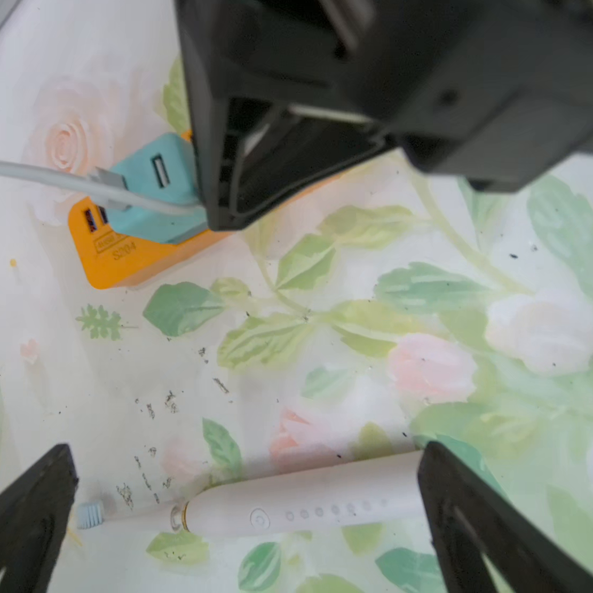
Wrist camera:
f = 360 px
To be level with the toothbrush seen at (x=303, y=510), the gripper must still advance 0.05 m.
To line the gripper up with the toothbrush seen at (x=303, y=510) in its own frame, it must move 0.10 m down.
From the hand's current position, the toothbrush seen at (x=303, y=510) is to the right.
